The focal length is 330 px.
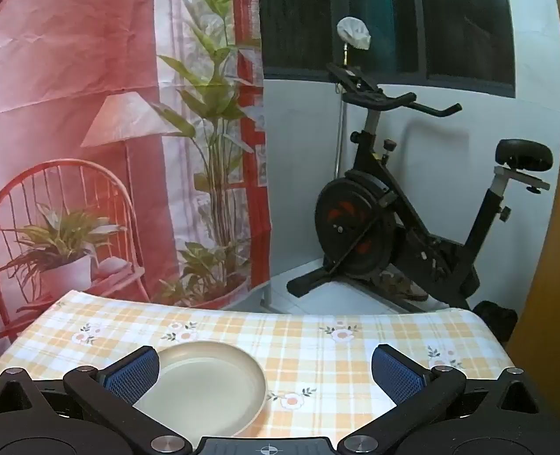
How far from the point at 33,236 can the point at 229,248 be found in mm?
630

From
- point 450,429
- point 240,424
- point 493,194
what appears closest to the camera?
point 450,429

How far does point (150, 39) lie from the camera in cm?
70.3

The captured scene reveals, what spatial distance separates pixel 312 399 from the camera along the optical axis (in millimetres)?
399

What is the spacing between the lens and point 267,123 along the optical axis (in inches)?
56.54

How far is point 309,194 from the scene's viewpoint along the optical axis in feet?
5.54

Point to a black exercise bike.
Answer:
(403, 228)

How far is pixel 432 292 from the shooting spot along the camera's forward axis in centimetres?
121.2

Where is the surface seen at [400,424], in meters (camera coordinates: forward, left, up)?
(0.057, -0.027, -0.041)

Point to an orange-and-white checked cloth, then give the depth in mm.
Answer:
(324,351), 492 mm

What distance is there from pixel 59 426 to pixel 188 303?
100.7 cm

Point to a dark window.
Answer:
(412, 21)

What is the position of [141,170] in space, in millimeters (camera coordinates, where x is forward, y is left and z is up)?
(792, 355, 156)

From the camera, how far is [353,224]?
4.722 ft

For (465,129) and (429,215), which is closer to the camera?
(465,129)

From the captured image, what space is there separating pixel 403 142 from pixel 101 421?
1607 mm

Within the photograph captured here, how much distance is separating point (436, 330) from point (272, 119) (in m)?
1.19

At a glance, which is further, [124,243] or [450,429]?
[124,243]

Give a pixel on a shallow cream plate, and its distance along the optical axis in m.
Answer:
(210, 392), 0.405 m

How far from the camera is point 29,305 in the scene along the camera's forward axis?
609 mm

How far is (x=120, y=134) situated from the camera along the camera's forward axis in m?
0.72
